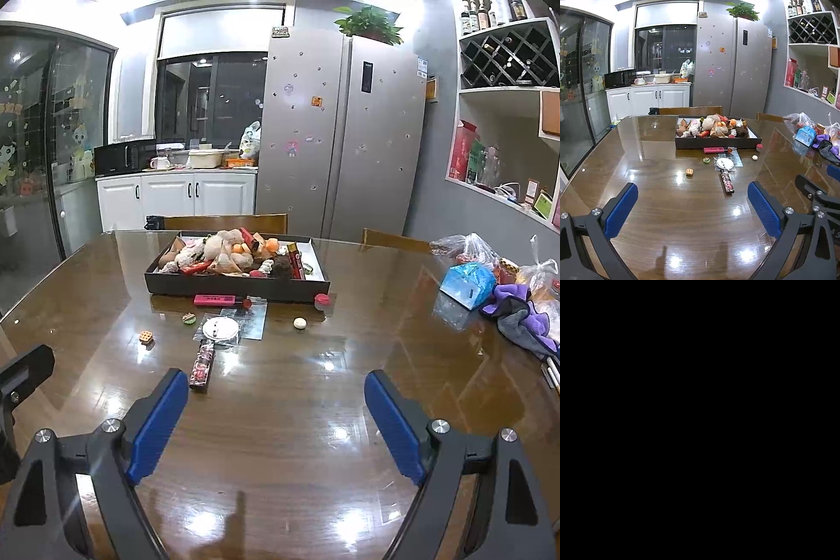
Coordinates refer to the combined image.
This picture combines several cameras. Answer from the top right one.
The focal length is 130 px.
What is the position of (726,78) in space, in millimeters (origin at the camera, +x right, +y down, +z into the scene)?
(297, -678, 1341)

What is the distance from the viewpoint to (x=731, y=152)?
44.6cm

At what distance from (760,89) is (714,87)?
0.58 m

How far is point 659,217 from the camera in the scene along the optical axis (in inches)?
8.90

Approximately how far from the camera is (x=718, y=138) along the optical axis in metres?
0.43

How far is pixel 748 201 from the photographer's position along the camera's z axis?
274mm

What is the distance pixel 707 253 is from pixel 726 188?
158 mm

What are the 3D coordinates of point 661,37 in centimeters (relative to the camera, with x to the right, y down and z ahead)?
(-64.4, -183.4, 177.4)

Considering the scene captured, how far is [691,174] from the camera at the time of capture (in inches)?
13.32

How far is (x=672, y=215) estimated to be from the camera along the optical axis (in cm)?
23.6

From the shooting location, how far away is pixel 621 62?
1716 millimetres

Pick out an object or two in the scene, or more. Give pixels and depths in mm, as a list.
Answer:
- tabletop [674, 215]: 235 mm

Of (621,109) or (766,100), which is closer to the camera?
(766,100)

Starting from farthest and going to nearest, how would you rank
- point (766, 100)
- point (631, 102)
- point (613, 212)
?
point (631, 102) → point (766, 100) → point (613, 212)

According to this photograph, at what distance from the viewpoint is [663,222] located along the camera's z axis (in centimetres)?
21.8

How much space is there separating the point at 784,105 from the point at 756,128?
2.932 ft

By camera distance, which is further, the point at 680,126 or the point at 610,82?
the point at 610,82

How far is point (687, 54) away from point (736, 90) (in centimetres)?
116.8
